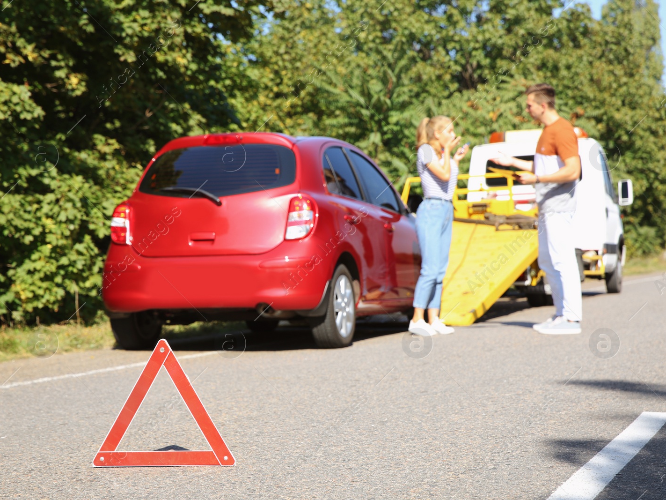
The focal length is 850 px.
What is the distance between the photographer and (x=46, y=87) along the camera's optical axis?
10.7m

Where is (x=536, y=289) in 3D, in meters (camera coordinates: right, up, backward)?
(2.58, -0.50, -10.81)

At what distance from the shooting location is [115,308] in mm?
7036

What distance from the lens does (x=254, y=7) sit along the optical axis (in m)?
11.9

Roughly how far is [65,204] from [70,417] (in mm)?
5302

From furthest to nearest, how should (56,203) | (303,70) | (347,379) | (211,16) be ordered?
(303,70) > (211,16) > (56,203) > (347,379)

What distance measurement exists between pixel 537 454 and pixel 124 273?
421cm

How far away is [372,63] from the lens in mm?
17807

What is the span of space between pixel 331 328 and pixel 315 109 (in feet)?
82.5

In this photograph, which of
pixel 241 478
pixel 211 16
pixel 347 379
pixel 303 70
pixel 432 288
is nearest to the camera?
pixel 241 478

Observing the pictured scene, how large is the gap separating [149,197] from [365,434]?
354 centimetres

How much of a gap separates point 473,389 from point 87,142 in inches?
298

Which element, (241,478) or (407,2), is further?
(407,2)

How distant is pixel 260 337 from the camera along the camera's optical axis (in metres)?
8.80

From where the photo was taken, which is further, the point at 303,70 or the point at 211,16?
the point at 303,70

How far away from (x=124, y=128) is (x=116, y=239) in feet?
17.3

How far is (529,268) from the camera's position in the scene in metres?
10.3

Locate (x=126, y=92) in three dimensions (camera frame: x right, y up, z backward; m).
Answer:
(-2.66, 2.04, -10.95)

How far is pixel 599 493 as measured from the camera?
3.12 m

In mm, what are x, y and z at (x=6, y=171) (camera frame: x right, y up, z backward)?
(-3530, 845, -9150)

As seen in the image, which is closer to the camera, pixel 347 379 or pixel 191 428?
pixel 191 428

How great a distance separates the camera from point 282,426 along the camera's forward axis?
4.33 m

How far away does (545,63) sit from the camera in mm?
37760
